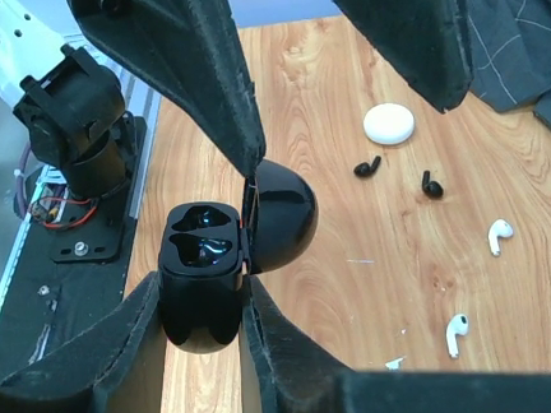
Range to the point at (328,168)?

Close to 0.508 meters.

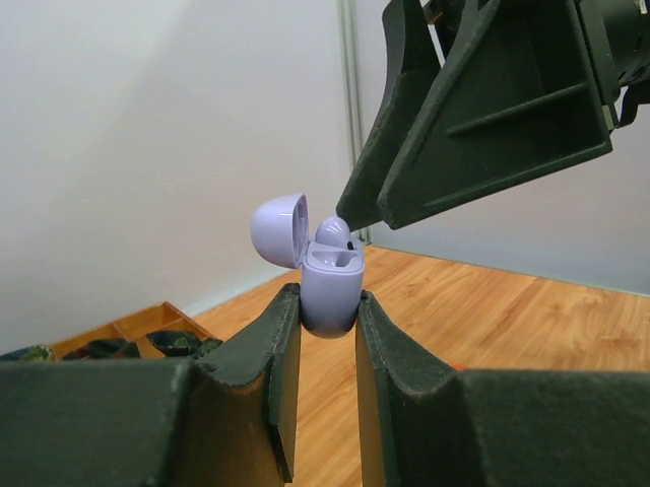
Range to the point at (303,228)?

Close to 0.138 meters.

